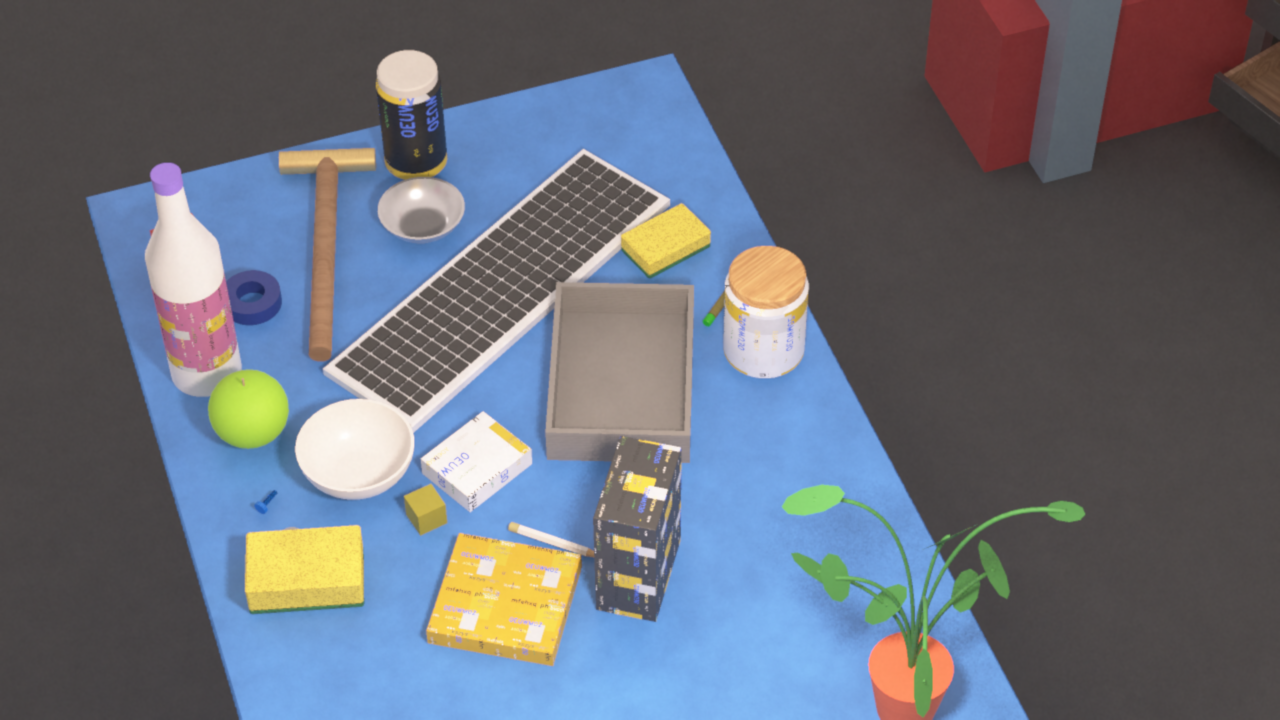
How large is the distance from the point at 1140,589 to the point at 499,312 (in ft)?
3.89

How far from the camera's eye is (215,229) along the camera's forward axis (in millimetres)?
2899

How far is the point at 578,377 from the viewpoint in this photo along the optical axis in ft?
9.02

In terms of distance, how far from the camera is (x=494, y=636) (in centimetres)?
250.4

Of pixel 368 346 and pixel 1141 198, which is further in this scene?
pixel 1141 198

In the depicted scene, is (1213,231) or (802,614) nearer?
(802,614)

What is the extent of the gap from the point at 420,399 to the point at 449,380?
40mm

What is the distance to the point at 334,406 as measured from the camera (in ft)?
8.76

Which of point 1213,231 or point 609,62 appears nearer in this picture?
point 1213,231

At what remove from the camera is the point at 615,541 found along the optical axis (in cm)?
245.6

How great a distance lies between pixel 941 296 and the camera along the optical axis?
389.5 centimetres

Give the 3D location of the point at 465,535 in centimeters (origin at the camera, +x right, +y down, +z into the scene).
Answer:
(-17.7, 17.8, 258.5)

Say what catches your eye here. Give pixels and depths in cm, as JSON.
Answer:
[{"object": "bowl", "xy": [421, 209], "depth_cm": 291.2}, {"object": "jar", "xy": [765, 312], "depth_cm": 266.6}]

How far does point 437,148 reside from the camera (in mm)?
2920

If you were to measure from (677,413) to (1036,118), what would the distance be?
4.857ft

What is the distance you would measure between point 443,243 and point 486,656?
565 millimetres

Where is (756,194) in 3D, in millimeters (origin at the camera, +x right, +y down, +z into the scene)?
(185, -262, 4039)

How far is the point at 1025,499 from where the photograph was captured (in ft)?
11.94
